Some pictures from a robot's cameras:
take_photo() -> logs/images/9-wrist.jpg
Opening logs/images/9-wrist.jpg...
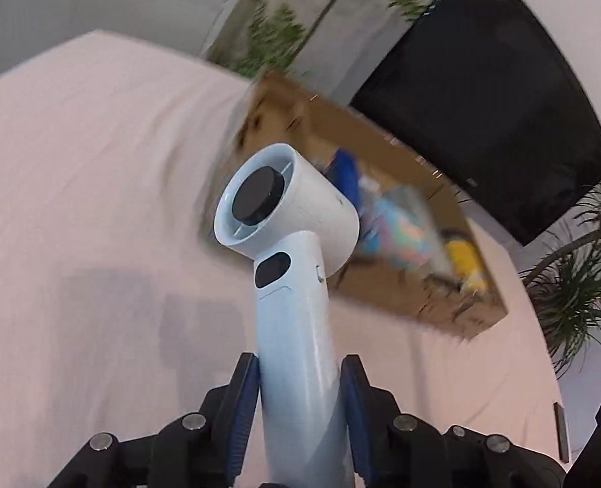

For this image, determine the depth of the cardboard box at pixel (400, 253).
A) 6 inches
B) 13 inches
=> B
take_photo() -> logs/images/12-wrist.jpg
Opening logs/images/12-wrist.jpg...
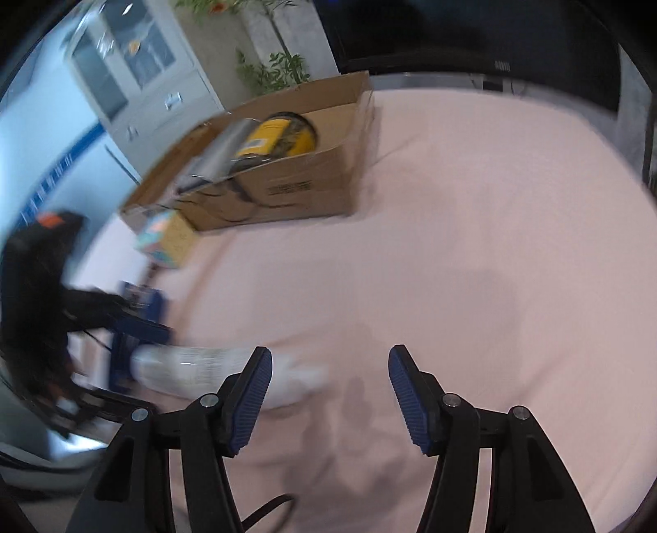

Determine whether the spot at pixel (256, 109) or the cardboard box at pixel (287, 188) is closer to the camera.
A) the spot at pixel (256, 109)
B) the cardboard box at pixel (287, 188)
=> B
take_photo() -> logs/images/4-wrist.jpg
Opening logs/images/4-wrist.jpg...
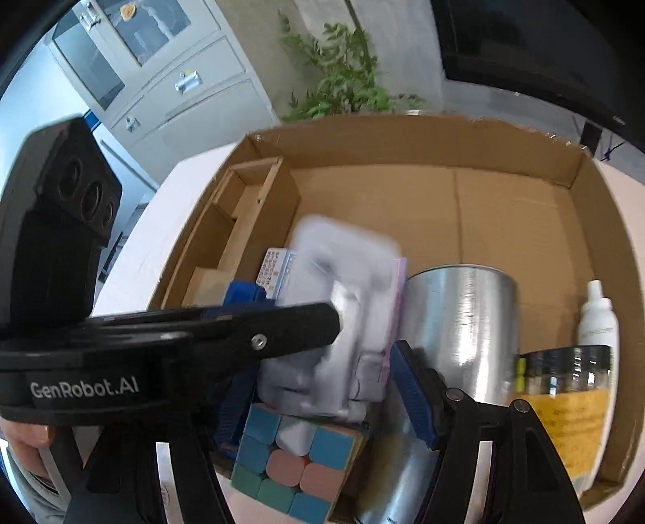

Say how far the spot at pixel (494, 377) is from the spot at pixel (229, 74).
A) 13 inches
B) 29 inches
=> B
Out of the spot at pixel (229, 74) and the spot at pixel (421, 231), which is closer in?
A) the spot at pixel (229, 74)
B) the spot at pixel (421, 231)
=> B
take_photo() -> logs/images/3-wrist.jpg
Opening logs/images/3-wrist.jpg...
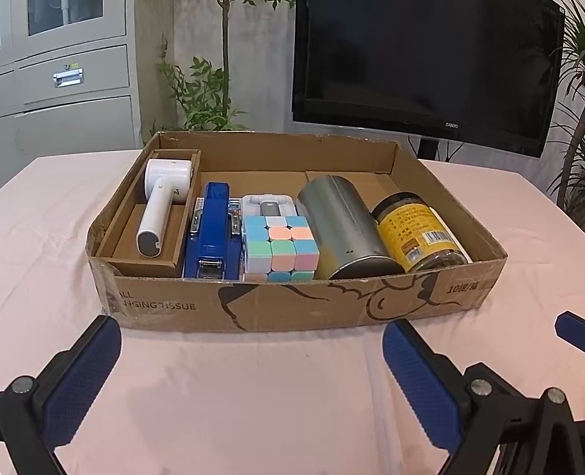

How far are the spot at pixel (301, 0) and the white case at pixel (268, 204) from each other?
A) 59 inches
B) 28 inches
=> B
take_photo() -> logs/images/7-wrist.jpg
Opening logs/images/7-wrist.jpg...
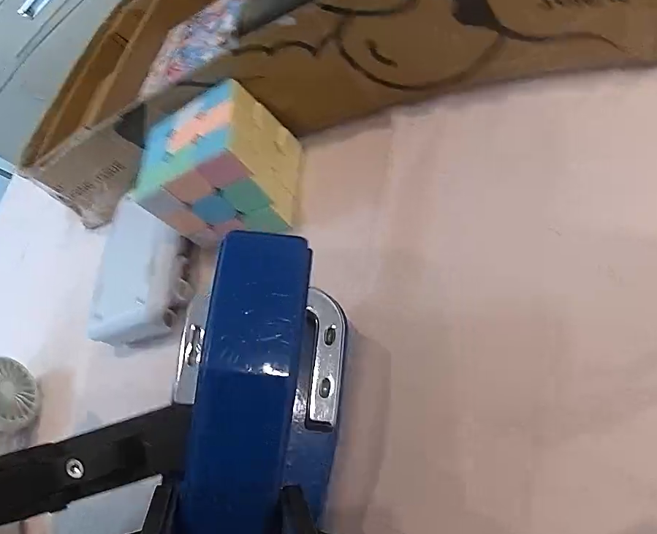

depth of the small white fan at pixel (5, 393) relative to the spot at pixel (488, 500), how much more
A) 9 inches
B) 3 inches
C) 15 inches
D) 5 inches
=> D
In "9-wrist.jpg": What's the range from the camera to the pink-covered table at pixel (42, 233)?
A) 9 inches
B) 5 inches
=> A
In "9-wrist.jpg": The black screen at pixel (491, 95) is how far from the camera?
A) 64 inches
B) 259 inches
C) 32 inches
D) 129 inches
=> C
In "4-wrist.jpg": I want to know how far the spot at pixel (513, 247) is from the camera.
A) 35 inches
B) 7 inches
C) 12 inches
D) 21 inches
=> B
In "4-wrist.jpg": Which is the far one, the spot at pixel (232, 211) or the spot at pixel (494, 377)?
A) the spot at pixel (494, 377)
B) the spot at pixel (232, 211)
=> B
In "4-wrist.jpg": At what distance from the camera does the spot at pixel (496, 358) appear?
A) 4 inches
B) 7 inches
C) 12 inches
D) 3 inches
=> A
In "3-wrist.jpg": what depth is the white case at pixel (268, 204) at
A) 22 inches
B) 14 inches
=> B
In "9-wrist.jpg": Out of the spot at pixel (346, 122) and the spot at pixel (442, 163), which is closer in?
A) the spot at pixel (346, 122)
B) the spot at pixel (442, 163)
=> A
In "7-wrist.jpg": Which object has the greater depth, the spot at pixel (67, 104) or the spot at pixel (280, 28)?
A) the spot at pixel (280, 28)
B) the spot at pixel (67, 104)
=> B
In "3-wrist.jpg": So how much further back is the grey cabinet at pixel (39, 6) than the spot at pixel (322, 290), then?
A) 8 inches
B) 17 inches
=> A
